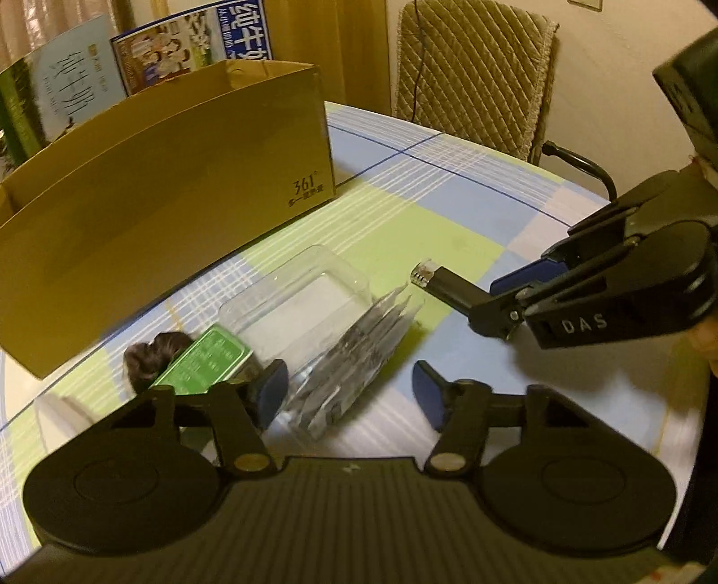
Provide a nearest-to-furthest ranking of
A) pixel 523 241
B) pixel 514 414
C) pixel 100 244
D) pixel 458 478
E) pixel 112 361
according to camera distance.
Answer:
pixel 458 478 < pixel 514 414 < pixel 100 244 < pixel 112 361 < pixel 523 241

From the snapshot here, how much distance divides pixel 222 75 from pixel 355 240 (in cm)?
28.5

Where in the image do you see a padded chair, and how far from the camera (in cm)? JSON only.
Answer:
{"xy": [475, 76], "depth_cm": 65.3}

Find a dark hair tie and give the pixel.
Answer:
(143,354)

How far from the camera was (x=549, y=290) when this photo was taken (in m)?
0.130

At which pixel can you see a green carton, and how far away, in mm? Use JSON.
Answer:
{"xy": [202, 364], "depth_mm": 137}

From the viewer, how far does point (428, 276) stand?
221mm

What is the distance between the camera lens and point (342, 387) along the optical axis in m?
0.140

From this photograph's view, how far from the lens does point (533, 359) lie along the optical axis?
0.595 feet

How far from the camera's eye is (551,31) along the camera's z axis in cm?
45.5

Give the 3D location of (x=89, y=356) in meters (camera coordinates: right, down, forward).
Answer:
(-0.216, 0.059, 0.212)

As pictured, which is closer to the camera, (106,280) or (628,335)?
(628,335)

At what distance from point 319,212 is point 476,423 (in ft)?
0.836

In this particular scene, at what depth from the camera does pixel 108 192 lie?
0.554 feet

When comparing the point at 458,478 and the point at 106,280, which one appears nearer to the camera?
the point at 458,478

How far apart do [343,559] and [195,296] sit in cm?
24.3

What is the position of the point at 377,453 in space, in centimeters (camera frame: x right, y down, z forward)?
(1.4, 8.6, 15.6)

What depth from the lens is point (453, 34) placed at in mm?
620

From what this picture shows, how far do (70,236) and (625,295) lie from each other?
0.292 m

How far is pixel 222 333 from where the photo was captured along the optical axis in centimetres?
14.9
